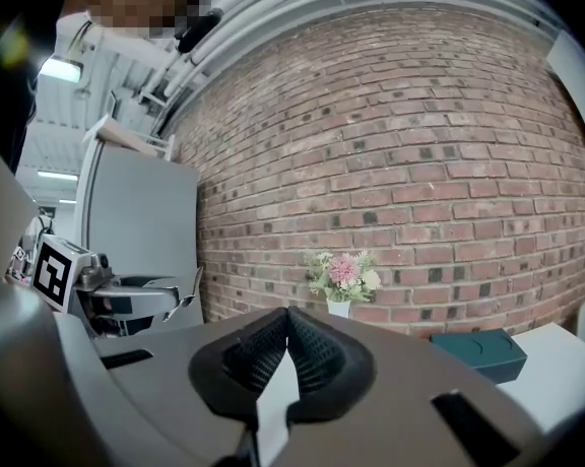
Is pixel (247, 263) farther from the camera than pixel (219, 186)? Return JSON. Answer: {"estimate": false}
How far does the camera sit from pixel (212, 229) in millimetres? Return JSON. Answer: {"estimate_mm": 783}
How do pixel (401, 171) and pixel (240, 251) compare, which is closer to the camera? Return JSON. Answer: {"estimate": "pixel (401, 171)"}
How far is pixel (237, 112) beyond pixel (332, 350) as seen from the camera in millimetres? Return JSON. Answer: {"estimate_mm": 667}
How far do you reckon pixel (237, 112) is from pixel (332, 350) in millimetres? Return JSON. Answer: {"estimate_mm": 1082}
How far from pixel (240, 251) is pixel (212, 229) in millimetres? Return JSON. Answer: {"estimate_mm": 245}
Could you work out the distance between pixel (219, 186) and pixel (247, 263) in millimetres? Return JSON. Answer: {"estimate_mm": 449}
